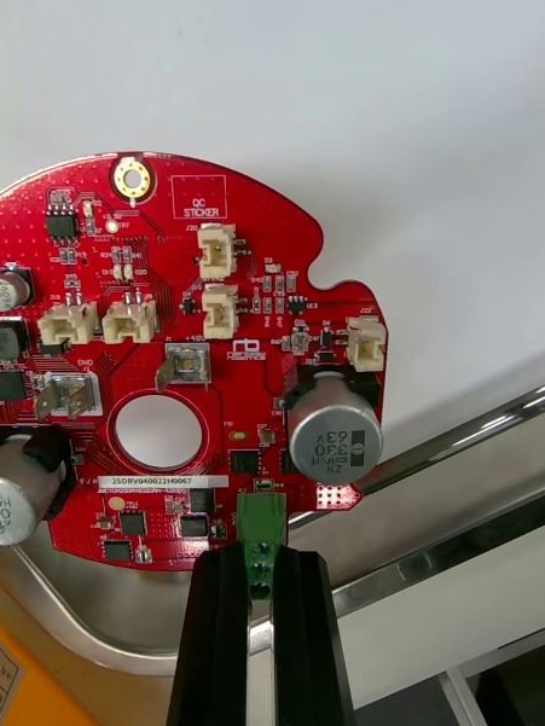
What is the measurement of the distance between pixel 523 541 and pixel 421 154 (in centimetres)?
14.9

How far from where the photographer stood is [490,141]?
129 millimetres

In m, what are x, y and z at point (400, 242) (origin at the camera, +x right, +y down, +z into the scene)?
(0.037, -0.035, 0.136)

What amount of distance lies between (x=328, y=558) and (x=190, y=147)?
124mm

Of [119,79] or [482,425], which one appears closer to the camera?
[119,79]

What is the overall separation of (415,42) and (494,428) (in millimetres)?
114

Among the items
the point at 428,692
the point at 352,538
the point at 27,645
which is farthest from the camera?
the point at 428,692

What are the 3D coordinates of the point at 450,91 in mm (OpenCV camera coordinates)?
(47, -72, 123)

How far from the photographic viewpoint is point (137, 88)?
0.378ft

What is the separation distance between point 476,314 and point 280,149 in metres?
0.077

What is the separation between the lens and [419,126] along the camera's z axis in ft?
0.411

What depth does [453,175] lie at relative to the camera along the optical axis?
0.131m

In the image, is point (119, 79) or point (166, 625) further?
point (166, 625)

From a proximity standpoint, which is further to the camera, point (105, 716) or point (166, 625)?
point (105, 716)

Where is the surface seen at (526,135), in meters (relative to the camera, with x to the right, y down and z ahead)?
(0.070, -0.063, 0.129)

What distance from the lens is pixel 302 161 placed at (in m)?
0.125

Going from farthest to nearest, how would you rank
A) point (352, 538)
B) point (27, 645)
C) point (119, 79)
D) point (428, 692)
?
1. point (428, 692)
2. point (27, 645)
3. point (352, 538)
4. point (119, 79)

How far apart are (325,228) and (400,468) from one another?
0.080m

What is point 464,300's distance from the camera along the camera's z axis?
0.144 meters

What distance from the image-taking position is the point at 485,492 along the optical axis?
142mm

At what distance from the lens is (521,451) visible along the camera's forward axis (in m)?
0.146

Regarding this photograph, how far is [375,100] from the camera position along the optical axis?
0.122m

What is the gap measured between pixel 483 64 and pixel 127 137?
9.6 centimetres
